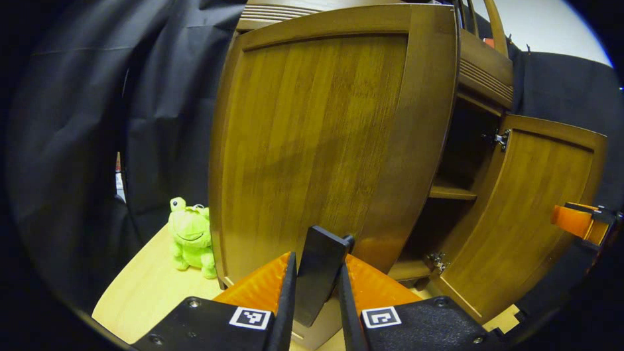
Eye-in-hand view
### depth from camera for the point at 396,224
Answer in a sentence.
The camera is 118 millimeters from the point at 396,224.

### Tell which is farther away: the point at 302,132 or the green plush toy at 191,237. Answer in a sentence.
The green plush toy at 191,237 is deeper.

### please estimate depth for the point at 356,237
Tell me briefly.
136 millimeters from the camera.

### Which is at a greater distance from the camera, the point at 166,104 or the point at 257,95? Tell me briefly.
The point at 166,104, I'd say.

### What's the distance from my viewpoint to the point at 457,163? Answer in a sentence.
I'd say 435 millimeters.

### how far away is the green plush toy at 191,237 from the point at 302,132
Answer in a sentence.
The distance is about 432 millimeters.

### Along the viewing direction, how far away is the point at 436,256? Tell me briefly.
Around 450 millimeters.

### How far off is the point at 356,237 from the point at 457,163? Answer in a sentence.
I get 449 millimeters.

